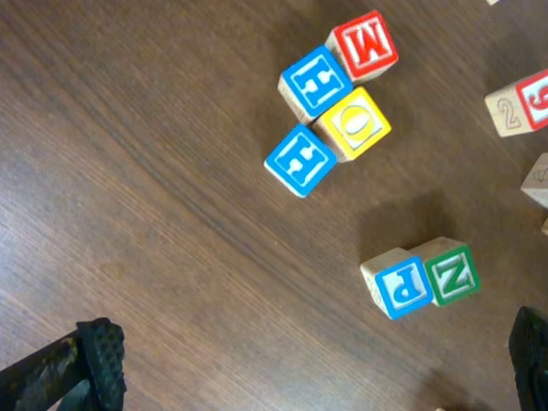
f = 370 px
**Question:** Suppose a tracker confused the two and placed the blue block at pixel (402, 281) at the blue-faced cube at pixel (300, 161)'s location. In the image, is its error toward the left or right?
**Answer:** left

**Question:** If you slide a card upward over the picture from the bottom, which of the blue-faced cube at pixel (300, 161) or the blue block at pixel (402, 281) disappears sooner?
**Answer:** the blue block

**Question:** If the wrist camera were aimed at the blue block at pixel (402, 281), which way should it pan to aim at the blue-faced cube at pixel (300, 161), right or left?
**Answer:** left

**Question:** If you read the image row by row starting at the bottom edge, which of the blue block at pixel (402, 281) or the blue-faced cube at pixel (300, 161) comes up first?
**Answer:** the blue block

